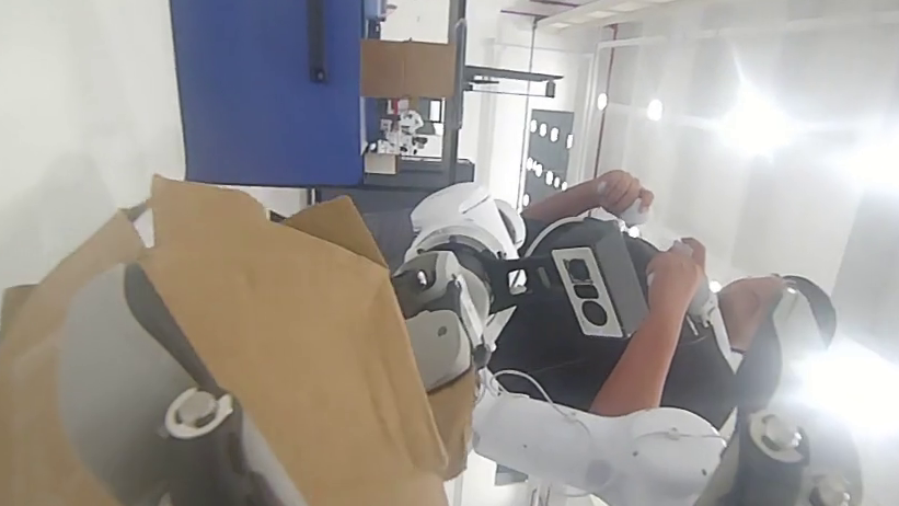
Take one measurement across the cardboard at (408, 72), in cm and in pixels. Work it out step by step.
Real size ≈ 8.2 cm
Edge pixels: (408, 97), (409, 41)
Size in pixels = √((409 − 408)² + (97 − 41)²) = 56 px
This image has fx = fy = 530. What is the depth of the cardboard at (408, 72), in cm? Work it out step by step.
Depth = focal length × real size ÷ size in pixels = 530 × 8.2 ÷ 56 = 77.6 cm
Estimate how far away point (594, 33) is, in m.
8.255
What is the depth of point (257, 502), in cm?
7.6
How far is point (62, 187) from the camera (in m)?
0.363
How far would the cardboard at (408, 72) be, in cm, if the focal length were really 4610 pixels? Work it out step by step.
Depth = focal length × real size ÷ size in pixels = 4610 × 8.2 ÷ 56 = 675.0 cm
